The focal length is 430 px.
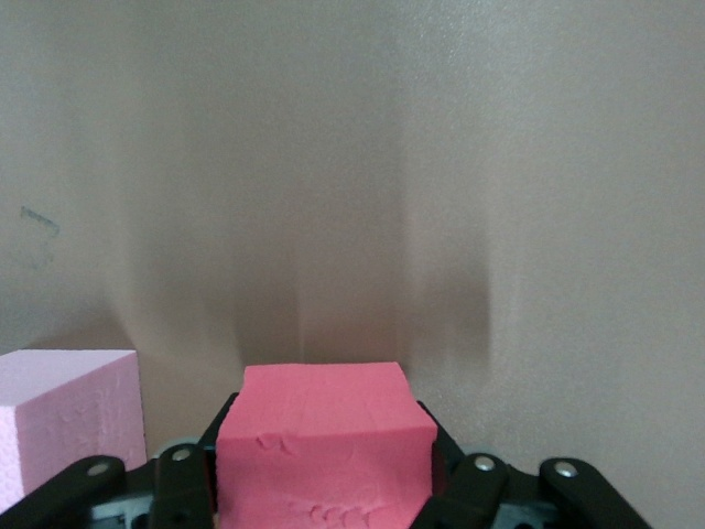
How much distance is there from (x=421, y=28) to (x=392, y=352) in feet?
0.42

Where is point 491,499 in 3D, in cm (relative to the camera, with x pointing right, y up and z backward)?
(3.2, -5.5, -10.0)

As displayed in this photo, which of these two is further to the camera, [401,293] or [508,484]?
[401,293]

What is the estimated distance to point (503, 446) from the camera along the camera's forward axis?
0.573 feet

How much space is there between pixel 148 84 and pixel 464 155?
132 millimetres

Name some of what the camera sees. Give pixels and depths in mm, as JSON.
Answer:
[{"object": "reddish-pink cube", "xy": [320, 442], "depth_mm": 112}]

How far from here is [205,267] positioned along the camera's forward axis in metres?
0.18

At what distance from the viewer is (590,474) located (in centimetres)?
10.4

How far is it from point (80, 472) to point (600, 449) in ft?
0.59

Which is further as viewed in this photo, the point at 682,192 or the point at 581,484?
the point at 682,192

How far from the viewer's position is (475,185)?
165 mm

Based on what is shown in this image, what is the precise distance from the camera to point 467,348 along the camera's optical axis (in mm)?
172

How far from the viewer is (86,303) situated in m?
0.19

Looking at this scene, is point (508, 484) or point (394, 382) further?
point (394, 382)

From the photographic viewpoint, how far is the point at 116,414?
0.17 metres

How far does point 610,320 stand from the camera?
16.5 cm

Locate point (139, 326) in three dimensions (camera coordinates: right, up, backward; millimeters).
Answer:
(-95, -25, -186)

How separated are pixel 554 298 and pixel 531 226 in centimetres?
3.0
